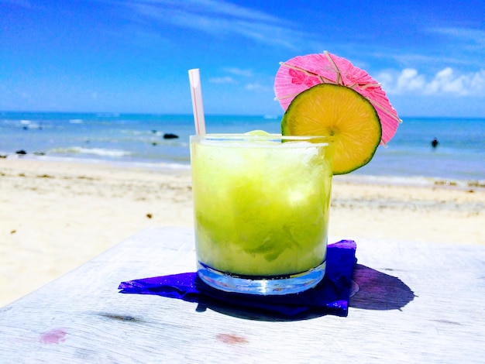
Input: What's the minimum gripper opening that fits around the white straw seen at <197, 101>? I need it in metres. Return JSON.
Output: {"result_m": 0.006}
Input: What's the minimum gripper opening that fits around the green drink seen at <260, 211>? I need it in metres. Return JSON.
Output: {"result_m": 0.077}
Input: What's the minimum gripper opening that fits around the lime slice seen at <336, 123>? I need it in metres. Return JSON.
Output: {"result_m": 0.058}
Input: What depth would a depth sensor at the camera report for the lime slice seen at <336, 123>? I need it in metres. Return JSON.
Output: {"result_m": 0.418}
